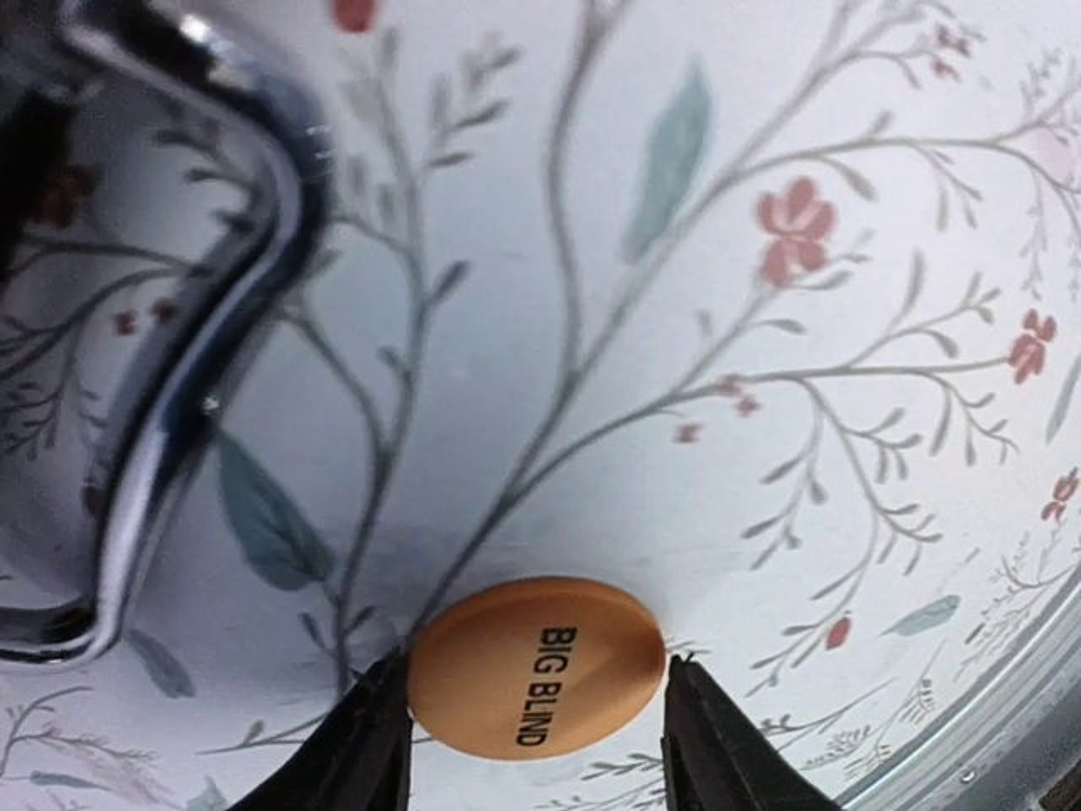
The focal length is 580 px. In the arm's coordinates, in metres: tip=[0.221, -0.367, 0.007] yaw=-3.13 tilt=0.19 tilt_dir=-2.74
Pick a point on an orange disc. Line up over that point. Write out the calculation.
Orange disc: at (534, 668)
Spot straight below the gripper: (537, 689)
Offset right in the picture ≈ 0.000 m
Offset up in the picture ≈ 0.006 m
Picture right, in the arm's axes = (cos(yaw), sin(yaw)) = (cos(-3.13), sin(-3.13)) = (-1.000, -0.012)
Picture up, in the arm's axes = (-sin(yaw), cos(yaw)) = (0.012, -1.000)
Move = offset right × picture right + offset up × picture up = 0.000 × (-1.000, -0.012) + 0.006 × (0.012, -1.000) = (0.000, -0.006) m
New position = tip + move = (0.221, -0.367) + (0.000, -0.006) = (0.221, -0.373) m
Length of the move = √(0.000² + (-0.006)²) = 0.006 m
Lined up before the move (within 0.02 m)? 0.006 < 0.02, so yes
